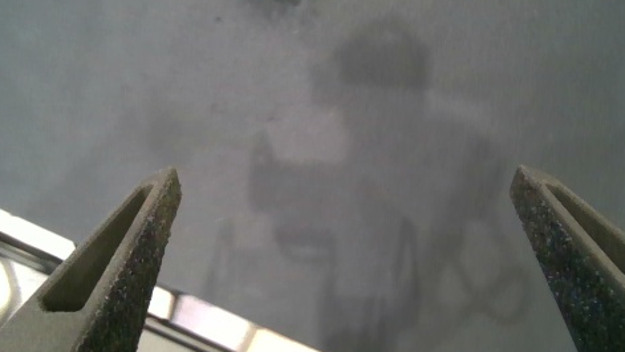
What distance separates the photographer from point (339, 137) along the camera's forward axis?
23.4 centimetres

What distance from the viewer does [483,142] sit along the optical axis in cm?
22.5

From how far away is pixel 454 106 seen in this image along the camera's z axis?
0.222 metres

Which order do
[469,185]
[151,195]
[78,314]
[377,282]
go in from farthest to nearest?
[377,282]
[469,185]
[151,195]
[78,314]

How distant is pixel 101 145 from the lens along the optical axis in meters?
0.253

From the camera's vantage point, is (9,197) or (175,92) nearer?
(175,92)

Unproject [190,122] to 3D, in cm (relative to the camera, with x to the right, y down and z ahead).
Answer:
(-6.8, -2.9, 24.2)

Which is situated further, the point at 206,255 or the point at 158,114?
the point at 206,255

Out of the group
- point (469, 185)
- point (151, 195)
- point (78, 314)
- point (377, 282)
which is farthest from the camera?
point (377, 282)

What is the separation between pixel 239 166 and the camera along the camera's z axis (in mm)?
245

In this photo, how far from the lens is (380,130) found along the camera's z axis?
0.230m

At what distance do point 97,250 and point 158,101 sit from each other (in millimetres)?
165

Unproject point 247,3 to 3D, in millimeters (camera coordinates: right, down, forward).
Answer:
(-33, -87, 222)

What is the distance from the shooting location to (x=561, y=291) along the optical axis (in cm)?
10.0

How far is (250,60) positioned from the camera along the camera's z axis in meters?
0.229

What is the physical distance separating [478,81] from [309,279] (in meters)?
0.144

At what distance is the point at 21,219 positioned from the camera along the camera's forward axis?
0.273 m

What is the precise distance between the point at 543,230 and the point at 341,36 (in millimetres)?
145

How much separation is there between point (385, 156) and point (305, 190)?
0.048 m

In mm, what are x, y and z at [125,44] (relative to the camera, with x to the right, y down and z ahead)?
(-101, -71, 235)

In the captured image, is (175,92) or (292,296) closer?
(175,92)

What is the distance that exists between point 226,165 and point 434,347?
0.167 m

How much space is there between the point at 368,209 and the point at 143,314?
161mm
